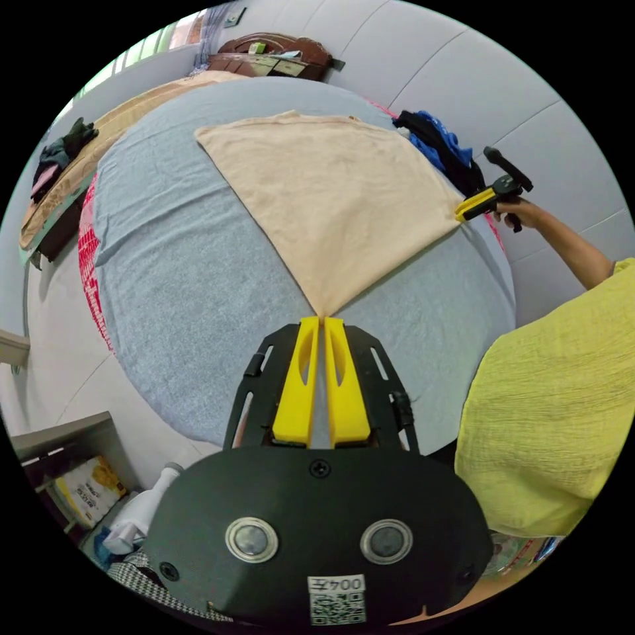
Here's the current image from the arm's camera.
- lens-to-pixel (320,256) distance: 21.6 cm.
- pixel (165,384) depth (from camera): 14.2 cm.
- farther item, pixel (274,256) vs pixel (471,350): Pixel (471,350).
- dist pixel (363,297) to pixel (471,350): 28.9 cm.
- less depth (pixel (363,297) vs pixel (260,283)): Pixel (260,283).
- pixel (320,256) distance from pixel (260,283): 7.9 cm.
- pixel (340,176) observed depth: 26.0 cm.
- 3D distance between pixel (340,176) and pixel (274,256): 20.1 cm.
